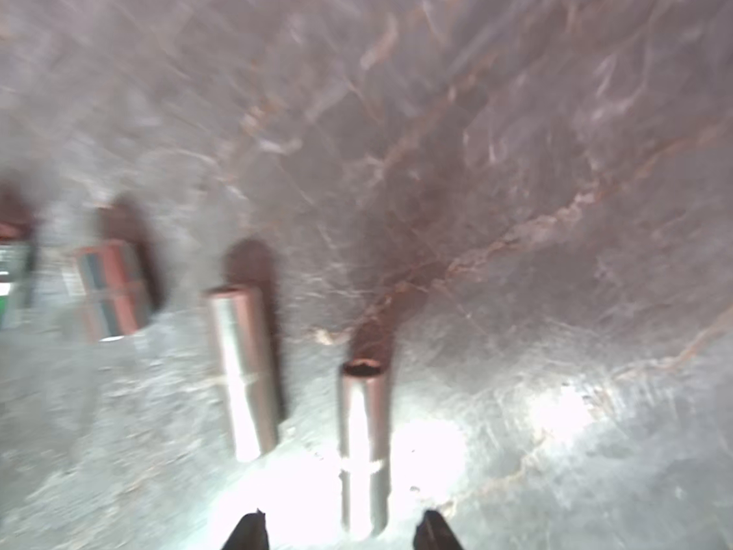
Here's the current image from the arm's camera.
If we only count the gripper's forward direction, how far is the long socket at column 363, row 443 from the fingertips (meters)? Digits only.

0.032

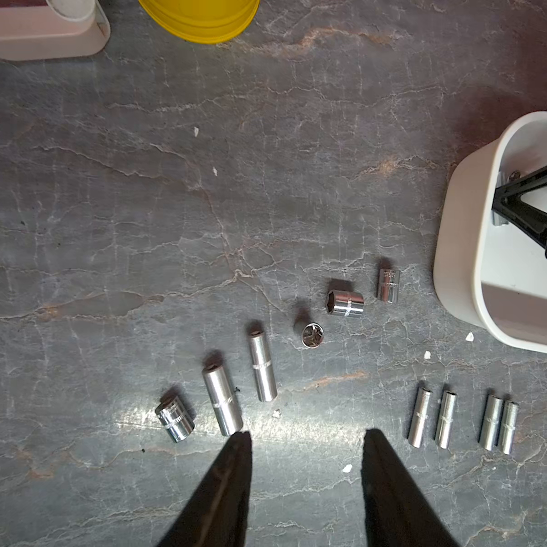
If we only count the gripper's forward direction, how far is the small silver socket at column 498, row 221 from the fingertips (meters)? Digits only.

0.217

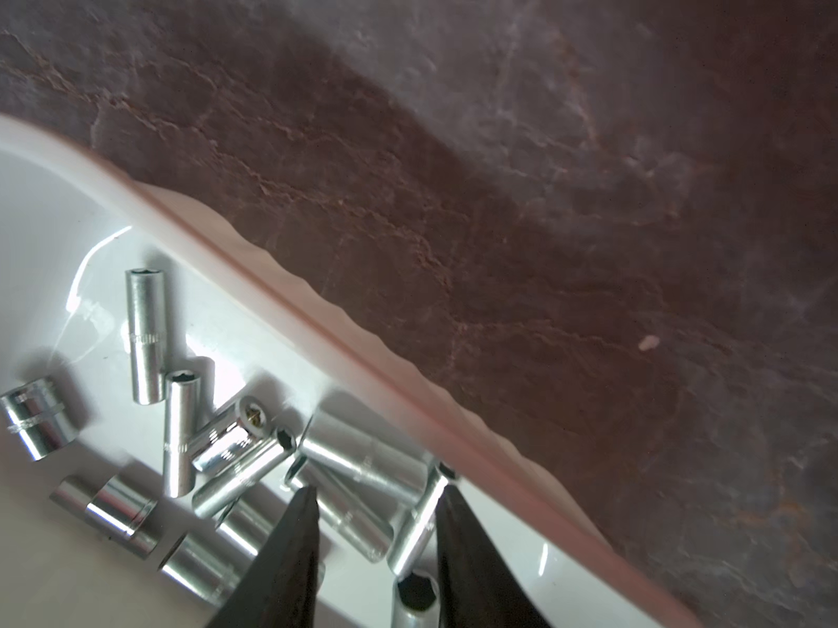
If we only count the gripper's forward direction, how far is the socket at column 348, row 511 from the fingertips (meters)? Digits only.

0.029

